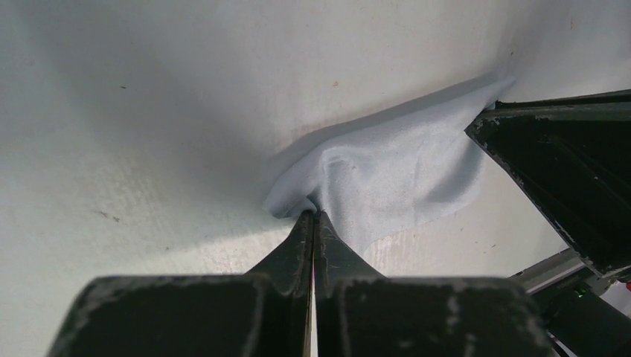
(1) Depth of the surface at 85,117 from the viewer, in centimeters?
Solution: About 9.6cm from the camera.
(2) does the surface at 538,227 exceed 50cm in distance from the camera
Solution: No
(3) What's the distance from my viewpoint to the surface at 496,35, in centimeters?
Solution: Approximately 14.5cm.
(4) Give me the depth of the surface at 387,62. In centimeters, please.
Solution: About 12.9cm.
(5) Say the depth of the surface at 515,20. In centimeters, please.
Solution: I'd say 14.5cm.
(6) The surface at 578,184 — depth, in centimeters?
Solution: It's roughly 12.7cm from the lens.
